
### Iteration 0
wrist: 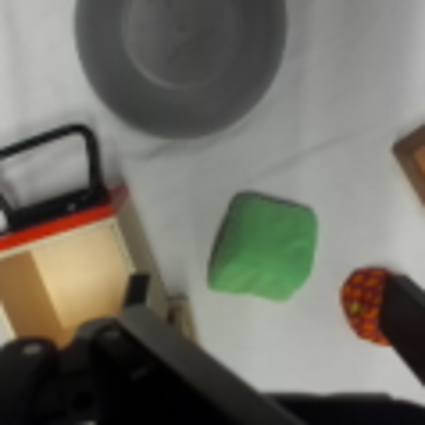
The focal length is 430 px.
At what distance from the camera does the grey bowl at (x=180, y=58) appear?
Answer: Maybe 30.9 cm.
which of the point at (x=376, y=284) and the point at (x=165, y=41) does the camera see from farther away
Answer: Probably the point at (x=376, y=284).
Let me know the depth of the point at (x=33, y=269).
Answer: 39.7 cm.

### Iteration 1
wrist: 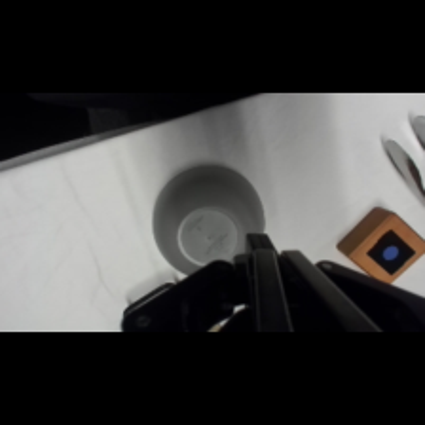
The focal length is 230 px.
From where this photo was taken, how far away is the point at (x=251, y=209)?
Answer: Looks like 31.3 cm.

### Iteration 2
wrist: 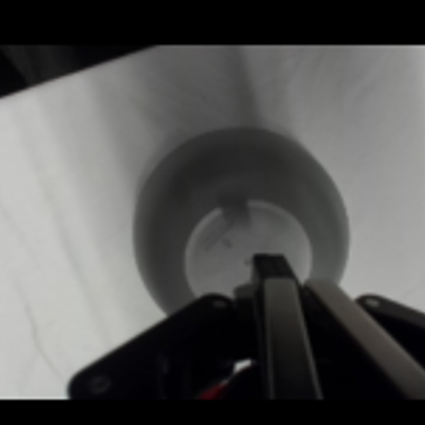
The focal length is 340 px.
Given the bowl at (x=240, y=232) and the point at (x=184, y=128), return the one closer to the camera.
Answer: The bowl at (x=240, y=232) sits closer.
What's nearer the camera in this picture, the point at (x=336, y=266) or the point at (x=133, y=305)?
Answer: The point at (x=336, y=266) is closer to the camera.
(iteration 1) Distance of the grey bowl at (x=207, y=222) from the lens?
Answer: The depth is 29.5 cm.
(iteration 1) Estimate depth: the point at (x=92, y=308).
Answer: I'd estimate 39.5 cm.

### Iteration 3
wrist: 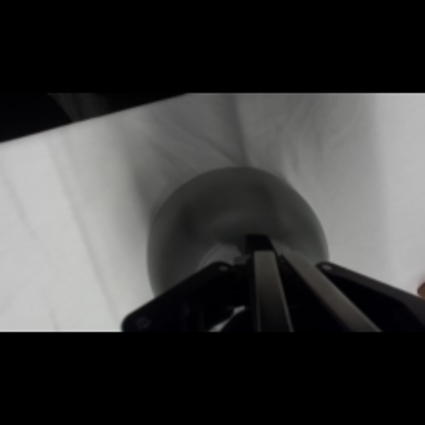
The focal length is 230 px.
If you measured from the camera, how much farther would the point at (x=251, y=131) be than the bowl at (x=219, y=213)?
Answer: 3.7 cm.
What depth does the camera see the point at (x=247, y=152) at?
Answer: Its depth is about 21.5 cm.
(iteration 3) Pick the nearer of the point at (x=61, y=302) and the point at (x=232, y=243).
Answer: Pretty sure it's the point at (x=232, y=243).
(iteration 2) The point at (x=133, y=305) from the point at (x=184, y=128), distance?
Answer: About 15.7 cm apart.

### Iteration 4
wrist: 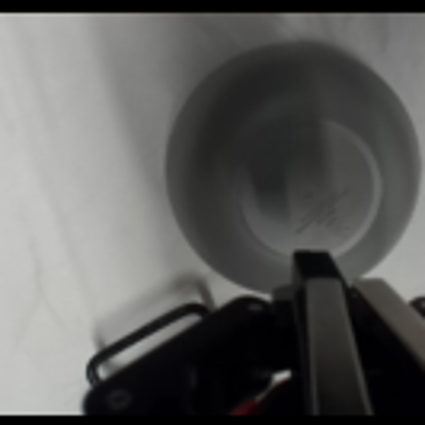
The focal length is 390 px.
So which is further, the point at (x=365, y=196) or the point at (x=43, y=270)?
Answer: Probably the point at (x=43, y=270).
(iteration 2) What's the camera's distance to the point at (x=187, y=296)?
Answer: Looks like 23.3 cm.
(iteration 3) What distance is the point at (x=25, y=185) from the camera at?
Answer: I'd estimate 20.6 cm.
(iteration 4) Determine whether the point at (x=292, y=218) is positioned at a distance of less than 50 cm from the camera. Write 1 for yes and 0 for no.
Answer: 1
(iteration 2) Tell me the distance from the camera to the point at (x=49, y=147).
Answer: Around 26.7 cm.
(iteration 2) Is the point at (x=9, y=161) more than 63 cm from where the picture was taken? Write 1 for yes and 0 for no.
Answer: 0
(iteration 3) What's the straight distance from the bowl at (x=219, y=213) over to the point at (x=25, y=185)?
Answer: It's about 17.8 cm.
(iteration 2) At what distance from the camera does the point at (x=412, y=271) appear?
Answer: Roughly 29.5 cm from the viewpoint.
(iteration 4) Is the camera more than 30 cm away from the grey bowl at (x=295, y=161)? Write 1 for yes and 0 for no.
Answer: 0
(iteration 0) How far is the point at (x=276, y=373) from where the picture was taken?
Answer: Roughly 46.6 cm.
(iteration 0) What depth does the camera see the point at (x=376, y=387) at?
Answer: Maybe 48.1 cm.
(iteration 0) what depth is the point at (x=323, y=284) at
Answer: That's 44.0 cm.
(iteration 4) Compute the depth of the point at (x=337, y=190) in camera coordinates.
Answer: Estimated at 21.2 cm.
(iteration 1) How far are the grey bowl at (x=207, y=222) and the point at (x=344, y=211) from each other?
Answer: My estimate is 22.5 cm.
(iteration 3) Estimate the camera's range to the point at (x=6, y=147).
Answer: Around 19.9 cm.
